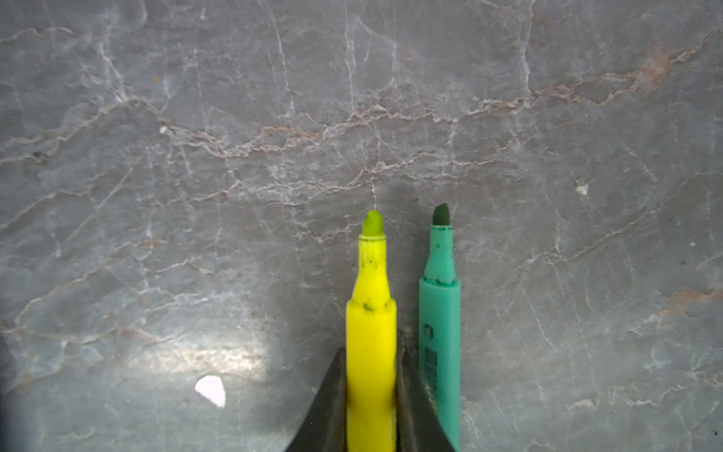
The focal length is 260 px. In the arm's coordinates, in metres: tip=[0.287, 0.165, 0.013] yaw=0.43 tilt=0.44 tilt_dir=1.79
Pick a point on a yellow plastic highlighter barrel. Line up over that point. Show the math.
Yellow plastic highlighter barrel: pixel (371, 321)
Going straight down, the gripper lands at: (367, 363)
Offset right in the picture ≈ 0.000 m
Offset up in the picture ≈ 0.023 m
Picture right, in the arm's axes = (cos(yaw), sin(yaw)) = (cos(0.43), sin(0.43)) = (0.909, 0.417)
Picture up, in the arm's axes = (-sin(yaw), cos(yaw)) = (-0.417, 0.909)
Move = offset right × picture right + offset up × picture up = 0.000 × (0.909, 0.417) + 0.023 × (-0.417, 0.909) = (-0.010, 0.021) m
Target = tip + move = (0.287, 0.165) + (-0.010, 0.021) = (0.277, 0.186) m
Length of the move = √((-0.010)² + 0.021²) = 0.023 m
Lined up before the move (within 0.02 m)? 0.023 ≥ 0.02, so no
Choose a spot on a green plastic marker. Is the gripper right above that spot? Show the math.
Green plastic marker: pixel (439, 313)
Going straight down, the gripper lands at: (367, 363)
Offset right in the picture ≈ 0.024 m
Offset up in the picture ≈ 0.019 m
Picture right, in the arm's axes = (cos(yaw), sin(yaw)) = (cos(0.43), sin(0.43)) = (0.909, 0.417)
Picture up, in the arm's axes = (-sin(yaw), cos(yaw)) = (-0.417, 0.909)
Move = offset right × picture right + offset up × picture up = 0.024 × (0.909, 0.417) + 0.019 × (-0.417, 0.909) = (0.014, 0.027) m
Target = tip + move = (0.287, 0.165) + (0.014, 0.027) = (0.301, 0.192) m
Length of the move = √(0.014² + 0.027²) = 0.030 m
Lined up (within 0.02 m)? 0.030 ≥ 0.02, so no
